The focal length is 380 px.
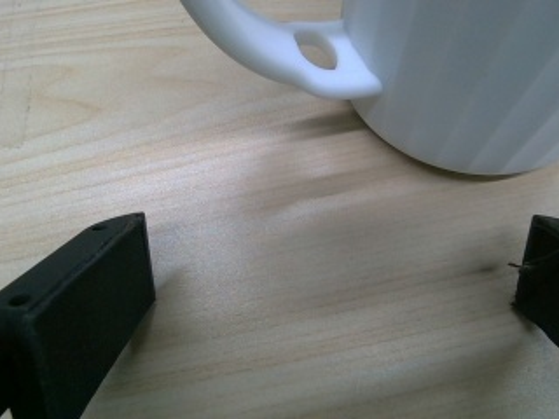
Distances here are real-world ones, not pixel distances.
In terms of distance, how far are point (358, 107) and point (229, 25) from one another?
0.049 metres

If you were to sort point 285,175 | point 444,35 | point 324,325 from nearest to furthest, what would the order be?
point 444,35, point 324,325, point 285,175

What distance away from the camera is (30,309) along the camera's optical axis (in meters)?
0.055

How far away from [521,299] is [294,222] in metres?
0.061

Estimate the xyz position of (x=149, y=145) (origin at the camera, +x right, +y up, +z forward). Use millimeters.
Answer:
(-41, 20, 122)

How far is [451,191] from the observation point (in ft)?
0.358

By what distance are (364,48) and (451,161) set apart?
38mm

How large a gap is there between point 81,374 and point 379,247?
7.4 cm

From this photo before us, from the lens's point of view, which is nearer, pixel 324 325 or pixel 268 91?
pixel 324 325

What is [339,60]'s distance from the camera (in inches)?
3.74

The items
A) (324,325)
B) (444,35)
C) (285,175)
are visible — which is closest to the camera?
(444,35)

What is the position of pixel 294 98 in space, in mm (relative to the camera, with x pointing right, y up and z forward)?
(5, 37, 128)

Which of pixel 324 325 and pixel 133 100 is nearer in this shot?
pixel 324 325

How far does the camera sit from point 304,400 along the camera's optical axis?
3.44 inches

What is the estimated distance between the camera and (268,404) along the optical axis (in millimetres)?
88

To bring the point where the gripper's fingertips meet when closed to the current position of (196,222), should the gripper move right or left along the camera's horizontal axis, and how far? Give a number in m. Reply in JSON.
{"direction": "left", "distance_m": 0.039}

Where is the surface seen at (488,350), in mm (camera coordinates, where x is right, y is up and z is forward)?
(51, -34, 89)

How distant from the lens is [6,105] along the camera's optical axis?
13.3cm

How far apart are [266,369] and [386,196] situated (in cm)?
5.8

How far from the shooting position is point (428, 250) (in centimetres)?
10.2

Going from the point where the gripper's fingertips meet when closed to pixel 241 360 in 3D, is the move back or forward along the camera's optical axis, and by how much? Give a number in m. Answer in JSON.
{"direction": "back", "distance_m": 0.021}

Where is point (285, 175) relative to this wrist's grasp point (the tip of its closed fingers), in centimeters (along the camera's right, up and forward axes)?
(-1.4, 1.8, 0.2)

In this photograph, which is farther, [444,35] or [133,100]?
[133,100]

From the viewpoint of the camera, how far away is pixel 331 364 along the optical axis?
90mm

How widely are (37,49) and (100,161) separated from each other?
6.1 centimetres

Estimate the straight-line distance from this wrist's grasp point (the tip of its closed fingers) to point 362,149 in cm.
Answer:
2.9

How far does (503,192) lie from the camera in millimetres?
108
